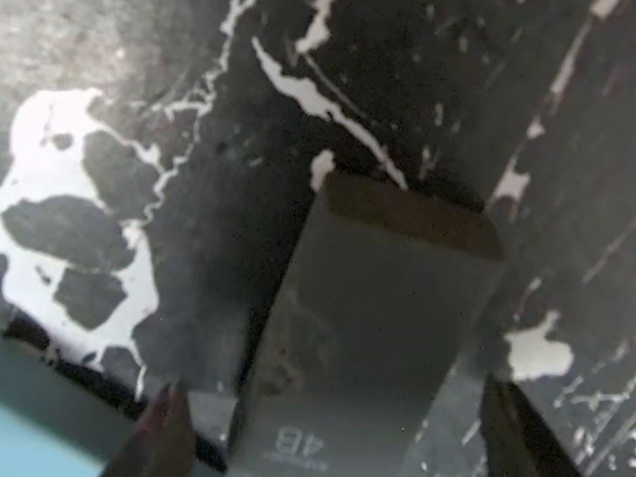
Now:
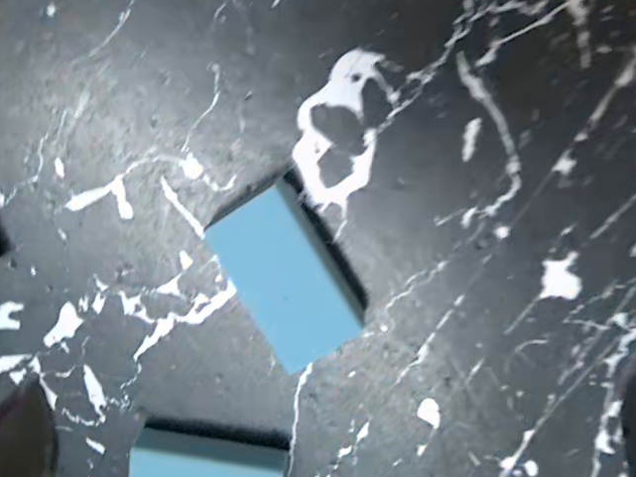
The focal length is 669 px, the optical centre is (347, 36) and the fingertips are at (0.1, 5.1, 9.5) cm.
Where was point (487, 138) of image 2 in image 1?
[352, 180]
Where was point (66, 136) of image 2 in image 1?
out of view
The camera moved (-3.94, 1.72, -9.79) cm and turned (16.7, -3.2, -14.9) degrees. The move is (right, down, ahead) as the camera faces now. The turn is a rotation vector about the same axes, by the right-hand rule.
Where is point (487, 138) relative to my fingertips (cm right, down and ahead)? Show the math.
In image 1: (352, 180)
Lens distortion: small
Corrected for the turn = (352, 180) rotated by (-16.7, 3.2, 14.9) degrees = (323, 403)
Shift in y = 403 − 138 = 265 px
Pixels from centre = 403 − 36 = 367 px
Depth = (focal length × move down − pixels from centre × move ahead) ÷ shift = (669 × 1.72 − 367 × (-9.79)) ÷ 265 = (1150.68 − (-3592.93)) ÷ 265 = 4743.61 ÷ 265 = 17.9 cm
Right of the camera = (x − centre x) × depth ÷ focal length = (487 − 347) × 17.9 ÷ 669 = 3.7 cm
Down from the camera = (y − centre y) × depth ÷ focal length = (138 − 36) × 17.9 ÷ 669 = 2.7 cm
From the fingertips = (right, down, depth) − fingertips = (3.7, 2.7, 17.9) − (0.1, 5.1, 9.5) = (3.6, -2.4, 8.4) cm
Between the fingers? no
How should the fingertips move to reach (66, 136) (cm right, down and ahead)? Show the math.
In image 1: out of view, so can't triangulate
Depth ≈ 18.9 cm
Right of the camera ≈ -7.9 cm
Down from the camera ≈ 2.6 cm
From the fingertips = (right, down, depth) − fingertips = (-7.9, 2.6, 18.9) − (0.1, 5.1, 9.5) = (-8.0, -2.5, 9.4) cm
Between the fingers? no
